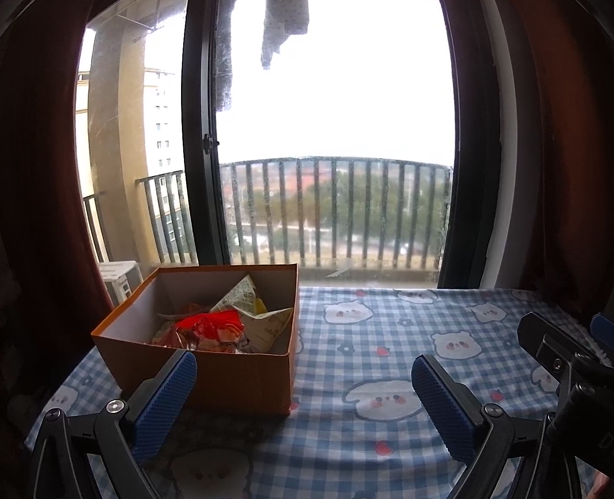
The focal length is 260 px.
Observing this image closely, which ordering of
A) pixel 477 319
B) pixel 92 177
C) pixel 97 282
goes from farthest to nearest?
pixel 92 177
pixel 97 282
pixel 477 319

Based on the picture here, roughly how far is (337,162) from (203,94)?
1.461ft

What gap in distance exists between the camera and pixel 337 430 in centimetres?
26.8

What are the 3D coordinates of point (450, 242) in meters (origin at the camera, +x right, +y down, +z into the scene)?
(0.446, -0.033, 0.721)

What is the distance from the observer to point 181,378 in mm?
89

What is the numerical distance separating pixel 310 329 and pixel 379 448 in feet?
0.872

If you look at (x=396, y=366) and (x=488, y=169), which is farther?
(x=488, y=169)

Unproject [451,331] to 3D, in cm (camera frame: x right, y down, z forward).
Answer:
(28.8, 15.5, 43.8)

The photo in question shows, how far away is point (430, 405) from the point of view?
0.084 m

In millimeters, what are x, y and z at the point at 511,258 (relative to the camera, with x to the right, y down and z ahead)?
(583, 6, 575)

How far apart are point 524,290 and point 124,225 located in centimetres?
282.4

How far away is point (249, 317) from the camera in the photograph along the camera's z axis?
35.6cm

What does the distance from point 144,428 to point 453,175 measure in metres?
0.837

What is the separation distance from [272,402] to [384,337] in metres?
0.247

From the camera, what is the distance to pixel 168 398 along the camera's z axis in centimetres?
7.6

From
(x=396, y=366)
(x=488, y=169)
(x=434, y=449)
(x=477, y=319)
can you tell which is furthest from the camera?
(x=488, y=169)

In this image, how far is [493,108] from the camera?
1.678ft

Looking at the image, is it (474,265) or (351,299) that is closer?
(351,299)

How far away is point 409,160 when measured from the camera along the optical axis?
27.17 inches

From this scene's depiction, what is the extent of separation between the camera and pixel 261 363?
0.256 metres

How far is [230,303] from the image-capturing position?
0.375 m

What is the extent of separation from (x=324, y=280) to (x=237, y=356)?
607 millimetres

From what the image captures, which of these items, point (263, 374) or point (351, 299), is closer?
point (263, 374)
